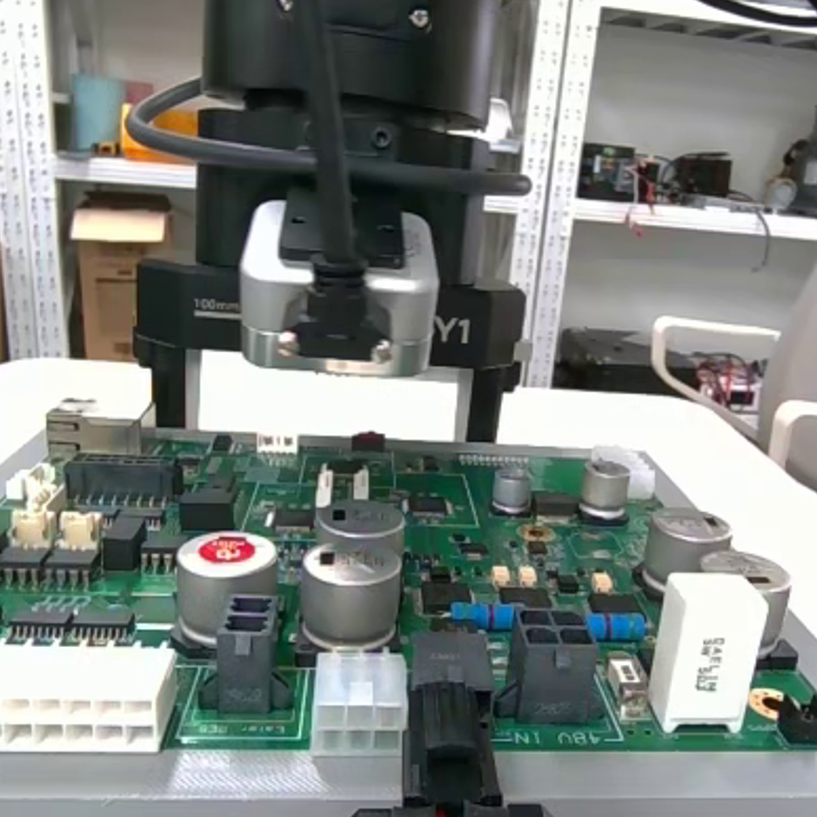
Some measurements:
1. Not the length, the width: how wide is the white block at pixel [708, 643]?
about 17 millimeters
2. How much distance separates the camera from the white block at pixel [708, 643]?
about 147 millimeters
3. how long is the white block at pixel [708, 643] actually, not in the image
about 29 millimeters
